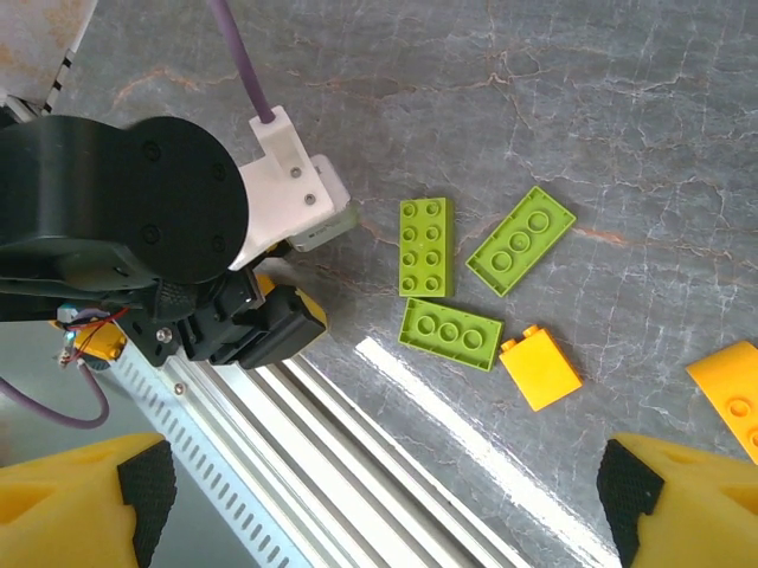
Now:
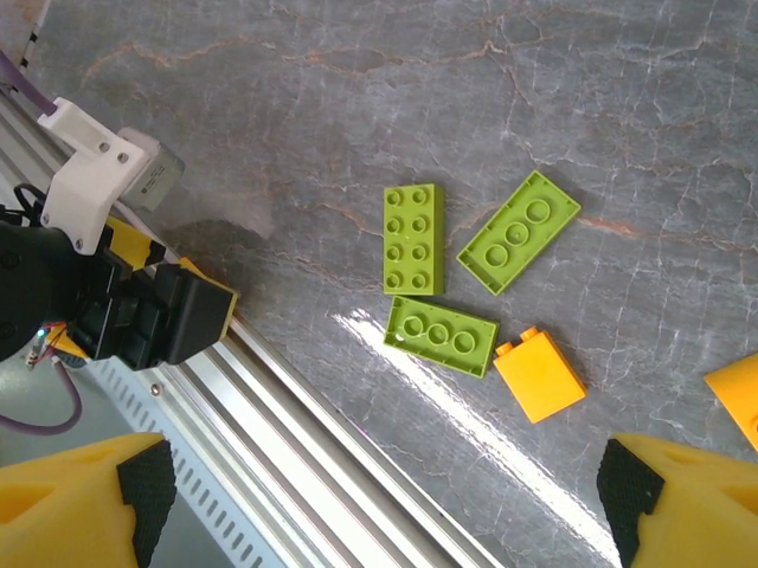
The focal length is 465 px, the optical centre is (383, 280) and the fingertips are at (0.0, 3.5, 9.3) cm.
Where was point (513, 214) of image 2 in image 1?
[516, 225]
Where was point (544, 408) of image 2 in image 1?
[544, 398]
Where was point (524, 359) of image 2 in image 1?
[526, 354]
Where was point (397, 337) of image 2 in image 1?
[411, 336]
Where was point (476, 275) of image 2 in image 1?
[483, 278]
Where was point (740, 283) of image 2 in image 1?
[715, 284]
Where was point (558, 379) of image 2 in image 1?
[557, 371]
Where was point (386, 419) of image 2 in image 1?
[400, 412]
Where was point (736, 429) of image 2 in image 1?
[715, 413]
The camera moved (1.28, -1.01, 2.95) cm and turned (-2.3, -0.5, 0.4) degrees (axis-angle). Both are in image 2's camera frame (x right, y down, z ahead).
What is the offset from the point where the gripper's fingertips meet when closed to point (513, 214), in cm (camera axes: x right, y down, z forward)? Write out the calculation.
Same point in image 1: (516, 225)
Lens distortion: small
With the camera's turn undone = (516, 225) rotated by (2.3, 0.5, -0.4) degrees = (521, 205)
Shift in y = 205 - 214 = -9 px, too small to triangulate
Estimated depth ≈ 25.4 cm
Right of the camera = (x - centre x) * depth / focal length = (513 - 383) * 25.4 / 465 = 7.1 cm
Down from the camera = (y - centre y) * depth / focal length = (214 - 280) * 25.4 / 465 = -3.6 cm
Offset = (right, down, depth) - fingertips = (7.1, -3.6, 25.4) - (0.0, 3.5, 9.3) = (7.1, -7.1, 16.1) cm
Between the fingers? no
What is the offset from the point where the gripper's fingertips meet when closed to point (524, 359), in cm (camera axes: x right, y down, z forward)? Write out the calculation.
Same point in image 1: (526, 354)
Lens distortion: small
With the camera's turn undone = (526, 354) rotated by (2.3, 0.5, -0.4) degrees = (530, 334)
Shift in y = 334 - 359 = -25 px
Pixels from centre = 334 - 280 = 54 px
Depth = (focal length * move down - pixels from centre * move ahead) / shift = (465 * (-1.01) - 54 * 2.95) / (-25) = (-469.65 - 159.3) / (-25) = -628.95 / (-25) = 25.2 cm
Right of the camera = (x - centre x) * depth / focal length = (524 - 383) * 25.2 / 465 = 7.6 cm
Down from the camera = (y - centre y) * depth / focal length = (359 - 280) * 25.2 / 465 = 4.3 cm
Offset = (right, down, depth) - fingertips = (7.6, 4.3, 25.2) - (0.0, 3.5, 9.3) = (7.6, 0.8, 15.9) cm
Between the fingers? no
